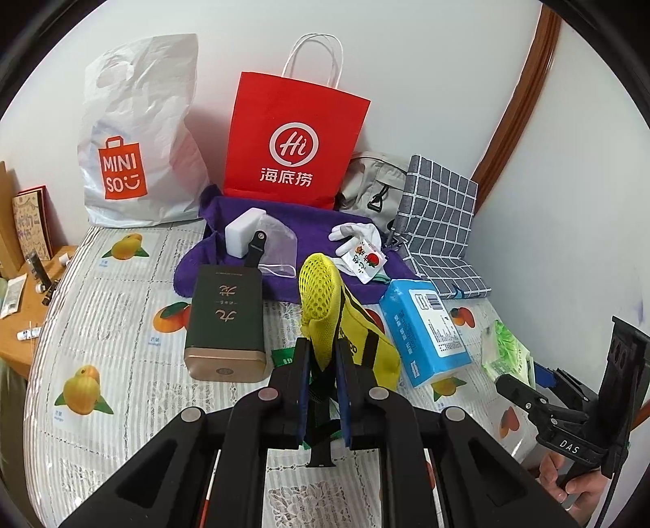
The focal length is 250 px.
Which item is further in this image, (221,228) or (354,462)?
(221,228)

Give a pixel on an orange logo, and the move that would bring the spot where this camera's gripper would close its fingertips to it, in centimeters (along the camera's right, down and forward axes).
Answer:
(134, 149), offset (-25.4, -21.6, 10.2)

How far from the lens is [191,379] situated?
0.235 m

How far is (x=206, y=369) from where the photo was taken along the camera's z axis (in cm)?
21.7

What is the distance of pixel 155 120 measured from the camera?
0.224m

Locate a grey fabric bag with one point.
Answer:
(376, 185)

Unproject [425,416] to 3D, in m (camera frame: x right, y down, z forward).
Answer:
(0.034, 0.044, 0.068)

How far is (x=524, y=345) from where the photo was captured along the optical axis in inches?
20.54

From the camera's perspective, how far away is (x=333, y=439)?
0.236 m

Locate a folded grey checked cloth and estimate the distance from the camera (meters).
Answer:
(443, 215), 0.513 meters

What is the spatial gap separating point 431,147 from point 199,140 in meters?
0.576

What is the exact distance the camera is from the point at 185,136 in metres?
0.289

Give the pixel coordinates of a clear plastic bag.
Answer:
(280, 244)

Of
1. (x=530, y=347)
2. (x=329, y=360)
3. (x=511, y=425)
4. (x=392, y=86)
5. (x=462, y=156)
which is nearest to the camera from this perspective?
(x=329, y=360)

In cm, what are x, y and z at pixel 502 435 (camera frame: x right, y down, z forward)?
(30.9, 25.9, 27.7)

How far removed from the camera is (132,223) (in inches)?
13.24

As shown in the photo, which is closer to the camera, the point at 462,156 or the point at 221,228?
the point at 221,228

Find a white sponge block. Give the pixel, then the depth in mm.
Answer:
(244, 232), 350 mm

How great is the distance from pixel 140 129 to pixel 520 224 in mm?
884

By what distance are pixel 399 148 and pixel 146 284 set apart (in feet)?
2.033

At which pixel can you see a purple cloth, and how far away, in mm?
(309, 219), 486 mm

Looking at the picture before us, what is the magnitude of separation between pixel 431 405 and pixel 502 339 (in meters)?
0.173

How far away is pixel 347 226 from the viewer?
42.2cm
